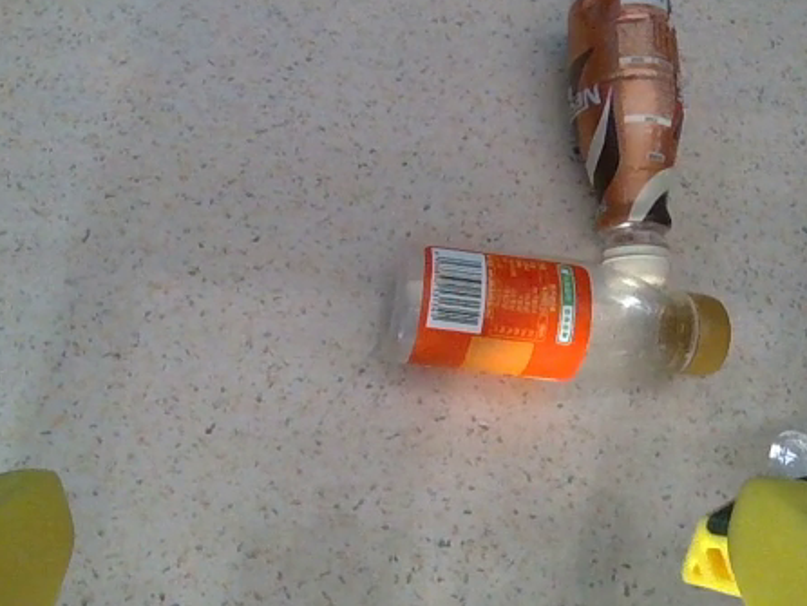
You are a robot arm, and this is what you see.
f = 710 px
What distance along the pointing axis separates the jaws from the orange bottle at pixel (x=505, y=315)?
19.4 cm
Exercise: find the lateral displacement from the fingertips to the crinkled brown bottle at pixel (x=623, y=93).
right by 11.2 cm
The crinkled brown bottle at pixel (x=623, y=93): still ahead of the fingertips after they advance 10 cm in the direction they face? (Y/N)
Y
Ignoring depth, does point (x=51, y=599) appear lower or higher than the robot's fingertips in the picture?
lower
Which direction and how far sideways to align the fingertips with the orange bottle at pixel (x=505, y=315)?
right by 4.7 cm
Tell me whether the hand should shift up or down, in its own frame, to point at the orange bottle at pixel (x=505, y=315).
down
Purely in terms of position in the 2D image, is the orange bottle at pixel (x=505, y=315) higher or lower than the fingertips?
higher
